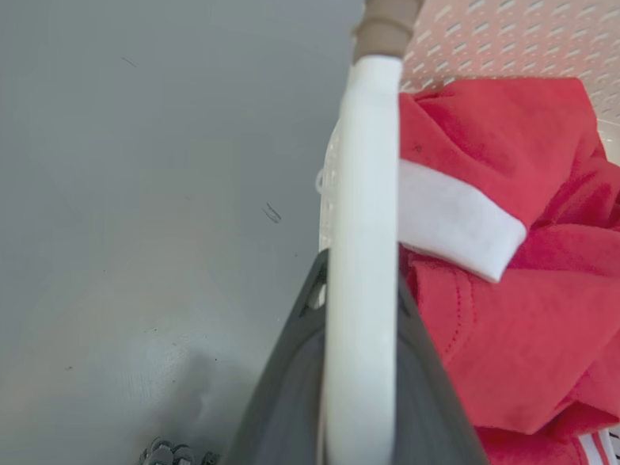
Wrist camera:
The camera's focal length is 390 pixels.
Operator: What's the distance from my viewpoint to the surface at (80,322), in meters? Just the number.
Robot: 0.215
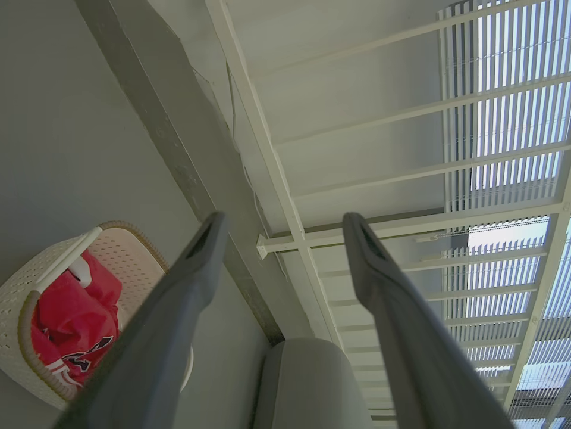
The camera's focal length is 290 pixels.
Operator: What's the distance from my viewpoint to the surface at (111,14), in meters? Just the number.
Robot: 0.575
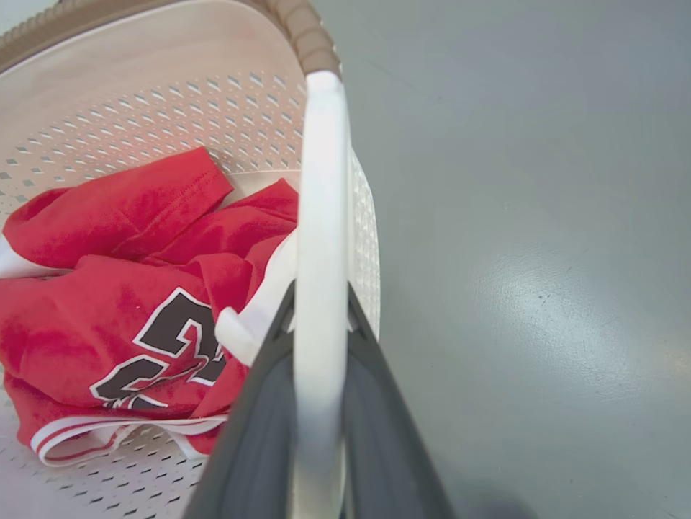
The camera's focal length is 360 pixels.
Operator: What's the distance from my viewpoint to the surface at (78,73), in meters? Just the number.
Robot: 0.156
